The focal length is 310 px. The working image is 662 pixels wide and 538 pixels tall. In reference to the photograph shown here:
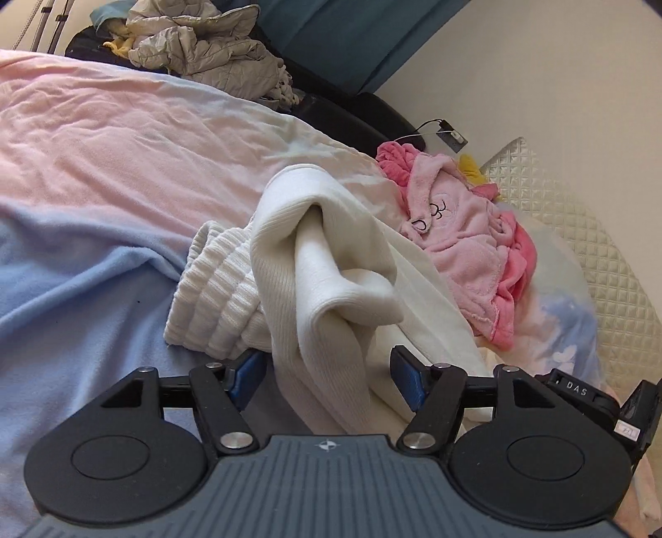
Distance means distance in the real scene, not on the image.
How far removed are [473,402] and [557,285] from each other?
712 mm

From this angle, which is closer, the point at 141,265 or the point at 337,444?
the point at 337,444

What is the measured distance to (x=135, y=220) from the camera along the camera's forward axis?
7.76 inches

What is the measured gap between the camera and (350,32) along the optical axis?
124.0 cm

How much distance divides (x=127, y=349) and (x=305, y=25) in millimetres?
1599

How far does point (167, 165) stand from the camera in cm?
26.6

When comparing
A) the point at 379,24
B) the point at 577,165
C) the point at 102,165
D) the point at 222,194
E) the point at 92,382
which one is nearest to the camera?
the point at 92,382

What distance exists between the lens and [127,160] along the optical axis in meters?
0.227

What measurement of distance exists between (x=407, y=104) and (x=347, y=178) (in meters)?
1.413

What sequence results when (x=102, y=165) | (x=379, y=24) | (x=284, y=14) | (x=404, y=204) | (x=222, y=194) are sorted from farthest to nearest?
(x=379, y=24), (x=284, y=14), (x=404, y=204), (x=222, y=194), (x=102, y=165)

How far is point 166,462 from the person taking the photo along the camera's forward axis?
0.048m

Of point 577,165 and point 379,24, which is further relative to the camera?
point 379,24

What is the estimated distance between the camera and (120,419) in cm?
5.9

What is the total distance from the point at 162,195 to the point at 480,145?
1.444 m

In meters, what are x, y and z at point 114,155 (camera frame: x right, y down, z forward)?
(-0.195, -0.110, 0.218)

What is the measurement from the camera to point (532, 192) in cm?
99.5

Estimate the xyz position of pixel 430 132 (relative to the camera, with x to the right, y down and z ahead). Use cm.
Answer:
(54.1, -75.8, 144.8)

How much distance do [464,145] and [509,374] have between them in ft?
5.007

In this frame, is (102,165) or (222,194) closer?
(102,165)

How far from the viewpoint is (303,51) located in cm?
125.6

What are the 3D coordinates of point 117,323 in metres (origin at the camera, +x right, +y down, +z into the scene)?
(-0.112, 0.025, 0.137)

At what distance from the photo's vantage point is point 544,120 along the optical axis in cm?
100.9

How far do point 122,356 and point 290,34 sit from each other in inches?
62.25
